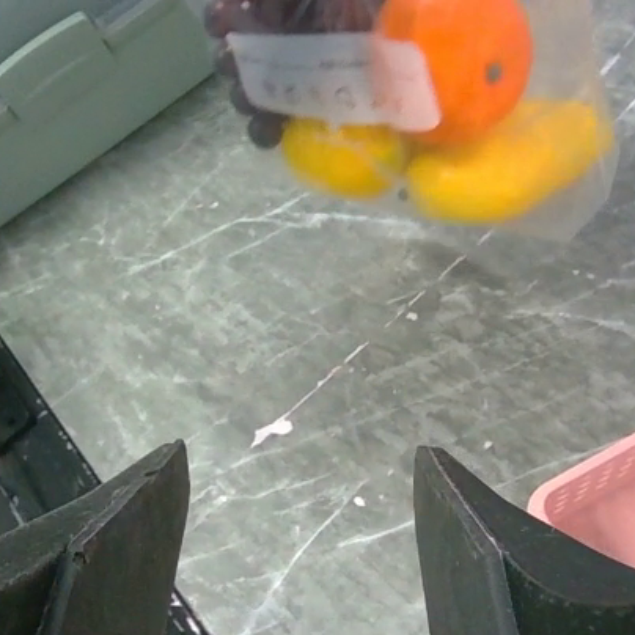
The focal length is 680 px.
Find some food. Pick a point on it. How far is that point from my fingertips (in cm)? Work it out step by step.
Where the fingertips would meet: at (301, 460), depth ≈ 14.9 cm
Food: at (480, 181), depth ≈ 33.8 cm
Forward = object depth - fingertip depth = 33.8 - 14.9 = 18.9 cm
Right of the fingertips ≈ 8.1 cm
Down from the fingertips ≈ -11.4 cm
Distance = sqrt(forward^2 + right^2 + down^2) = sqrt(18.9^2 + 8.1^2 + (-11.4)^2) = 23.5 cm
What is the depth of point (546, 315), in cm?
48.7
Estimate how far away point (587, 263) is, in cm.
49.5
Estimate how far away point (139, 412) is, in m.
0.528
